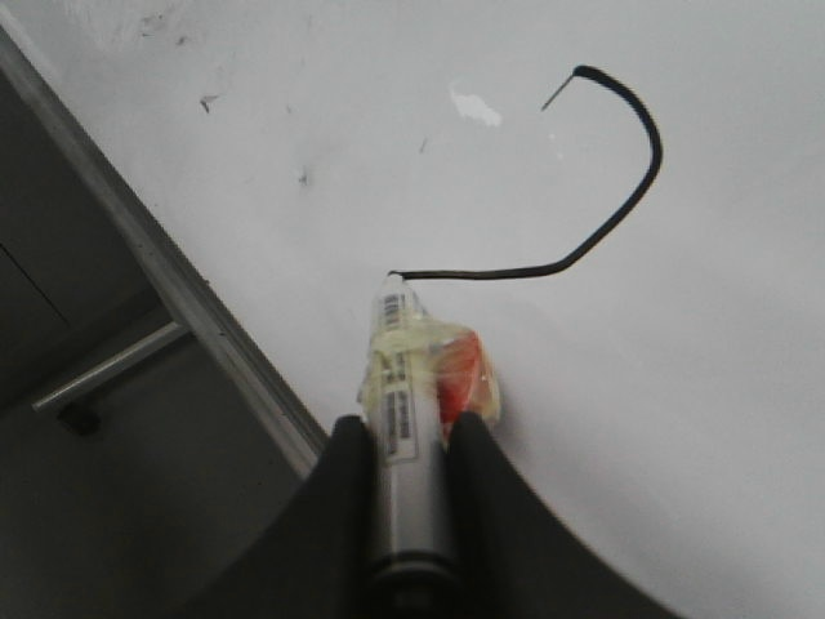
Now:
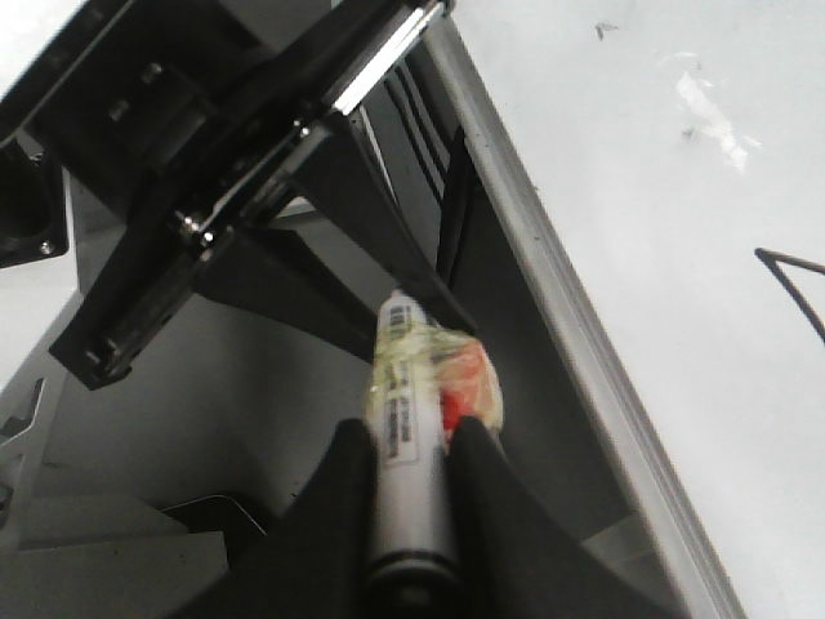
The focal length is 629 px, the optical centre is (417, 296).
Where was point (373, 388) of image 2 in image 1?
moved
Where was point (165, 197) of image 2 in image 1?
moved
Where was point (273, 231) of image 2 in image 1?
moved
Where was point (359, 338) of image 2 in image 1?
moved
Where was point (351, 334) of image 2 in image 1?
moved
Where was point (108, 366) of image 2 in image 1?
moved
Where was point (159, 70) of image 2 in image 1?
moved
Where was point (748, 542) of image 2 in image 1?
hidden
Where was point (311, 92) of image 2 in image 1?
moved
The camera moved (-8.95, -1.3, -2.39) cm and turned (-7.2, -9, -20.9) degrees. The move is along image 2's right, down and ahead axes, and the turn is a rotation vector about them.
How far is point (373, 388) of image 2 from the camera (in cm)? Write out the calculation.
In image 1: it moved, so can't triangulate
Depth by eye ≈ 13.4 cm
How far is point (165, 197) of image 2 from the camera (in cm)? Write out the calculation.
In image 1: it moved, so can't triangulate
Depth by eye ≈ 16.1 cm
